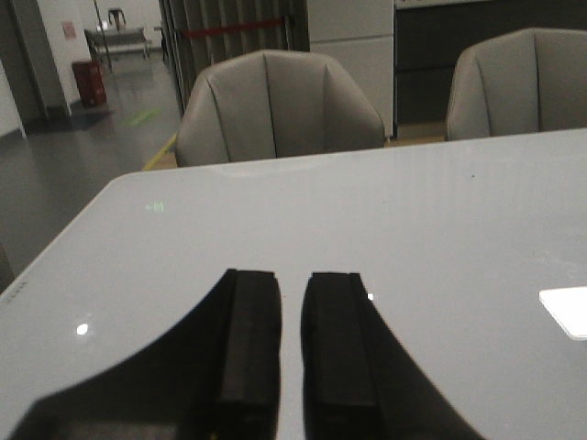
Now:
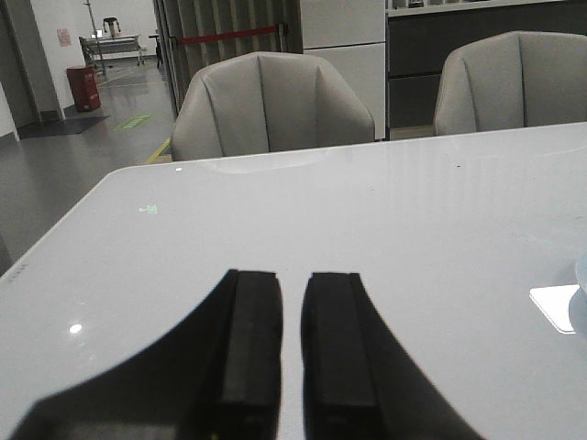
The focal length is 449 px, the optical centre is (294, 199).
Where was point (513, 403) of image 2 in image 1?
out of view
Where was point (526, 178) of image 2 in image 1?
[543, 188]
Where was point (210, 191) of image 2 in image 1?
[215, 200]
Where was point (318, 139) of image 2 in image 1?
[326, 141]
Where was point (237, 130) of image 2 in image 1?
[242, 132]
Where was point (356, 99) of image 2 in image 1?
[365, 100]
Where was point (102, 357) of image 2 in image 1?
hidden
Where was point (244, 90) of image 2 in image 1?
[250, 90]
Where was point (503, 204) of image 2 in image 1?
[520, 218]
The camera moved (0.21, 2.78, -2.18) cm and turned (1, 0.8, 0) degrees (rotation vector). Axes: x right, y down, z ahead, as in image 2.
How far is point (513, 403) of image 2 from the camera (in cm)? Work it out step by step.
In image 1: out of view, so can't triangulate
Depth ≈ 30.4 cm
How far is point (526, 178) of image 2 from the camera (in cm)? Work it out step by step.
In image 1: (543, 188)
Lens distortion: small
With the camera's turn undone = (543, 188) rotated by (-1, -0.8, 0) degrees = (535, 196)
Shift in y = 196 - 178 = 18 px
Pixels from centre = 196 - 199 = -3 px
Depth = (focal length · move down - pixels from centre · move ahead) / shift = (449 · 2.78 - (-3) · (-2.18)) / 18 = (1248.22 - 6.54) / 18 = 1241.68 / 18 = 69.0 cm
